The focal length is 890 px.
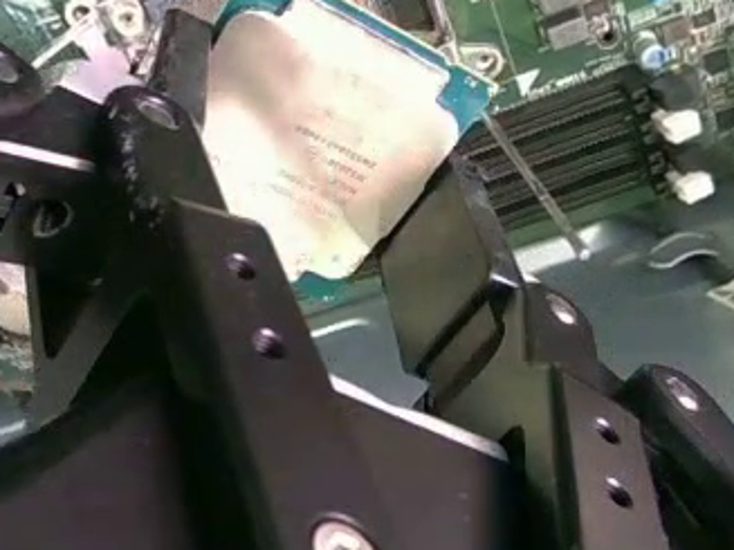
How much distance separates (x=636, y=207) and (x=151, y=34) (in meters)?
0.150

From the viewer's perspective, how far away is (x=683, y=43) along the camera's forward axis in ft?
0.806

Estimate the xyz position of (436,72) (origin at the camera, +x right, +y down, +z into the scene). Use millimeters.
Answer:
(11, -32, 140)

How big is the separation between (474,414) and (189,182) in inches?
1.82

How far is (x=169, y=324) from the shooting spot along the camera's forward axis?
0.080m

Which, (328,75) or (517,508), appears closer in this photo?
(517,508)

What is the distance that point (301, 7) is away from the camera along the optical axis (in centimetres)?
13.0

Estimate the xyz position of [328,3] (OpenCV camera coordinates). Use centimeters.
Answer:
(-0.6, -4.1, 13.2)

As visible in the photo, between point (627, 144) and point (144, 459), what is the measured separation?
0.704 feet

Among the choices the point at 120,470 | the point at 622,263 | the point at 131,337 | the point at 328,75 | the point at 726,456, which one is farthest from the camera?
the point at 622,263

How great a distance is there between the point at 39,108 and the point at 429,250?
0.066 m

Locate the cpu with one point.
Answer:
[328,124]

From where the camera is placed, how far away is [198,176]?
10.2 centimetres

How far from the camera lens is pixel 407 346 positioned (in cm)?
14.2

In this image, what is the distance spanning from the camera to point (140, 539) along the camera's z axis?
0.065m

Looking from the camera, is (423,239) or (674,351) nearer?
(423,239)

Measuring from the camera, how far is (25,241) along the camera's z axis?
0.102 metres

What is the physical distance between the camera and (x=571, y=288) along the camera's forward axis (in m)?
0.270
